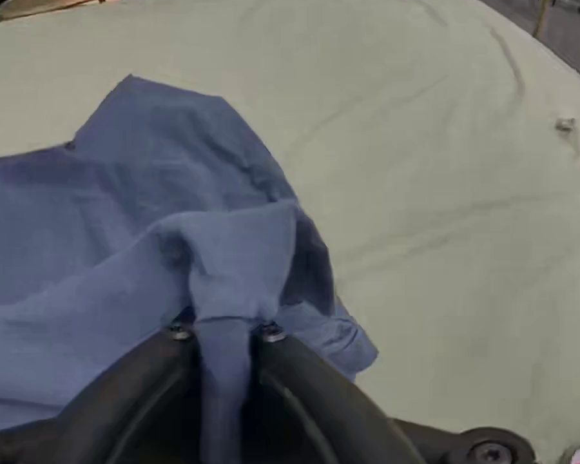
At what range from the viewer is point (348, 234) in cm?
28.7

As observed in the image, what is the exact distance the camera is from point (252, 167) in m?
0.300

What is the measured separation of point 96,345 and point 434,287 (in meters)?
0.224

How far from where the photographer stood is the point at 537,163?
0.351 meters

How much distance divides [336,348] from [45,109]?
431 mm

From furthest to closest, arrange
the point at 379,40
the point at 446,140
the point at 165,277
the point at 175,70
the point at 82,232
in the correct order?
the point at 379,40
the point at 175,70
the point at 446,140
the point at 82,232
the point at 165,277

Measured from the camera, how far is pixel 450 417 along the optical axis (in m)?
0.209

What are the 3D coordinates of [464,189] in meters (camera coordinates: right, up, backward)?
(0.164, 0.033, -0.322)

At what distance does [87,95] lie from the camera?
0.388 meters

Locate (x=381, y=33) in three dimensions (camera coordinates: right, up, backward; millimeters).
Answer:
(159, 306, -518)

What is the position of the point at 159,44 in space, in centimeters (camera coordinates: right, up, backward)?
(-19.4, 28.1, -47.7)

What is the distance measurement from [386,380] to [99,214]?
0.794 ft

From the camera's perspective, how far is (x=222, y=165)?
30.0cm

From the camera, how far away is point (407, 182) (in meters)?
0.322

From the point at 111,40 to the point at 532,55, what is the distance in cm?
74.8

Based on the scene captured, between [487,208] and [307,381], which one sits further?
[487,208]

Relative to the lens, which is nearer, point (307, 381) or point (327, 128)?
point (307, 381)

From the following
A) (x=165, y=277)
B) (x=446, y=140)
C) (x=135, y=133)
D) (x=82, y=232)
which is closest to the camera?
(x=165, y=277)

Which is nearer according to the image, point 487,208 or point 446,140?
point 487,208

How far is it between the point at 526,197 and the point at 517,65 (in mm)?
316

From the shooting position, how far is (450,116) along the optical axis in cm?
38.8

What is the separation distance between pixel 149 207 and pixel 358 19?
50.1 centimetres

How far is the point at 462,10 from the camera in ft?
2.071
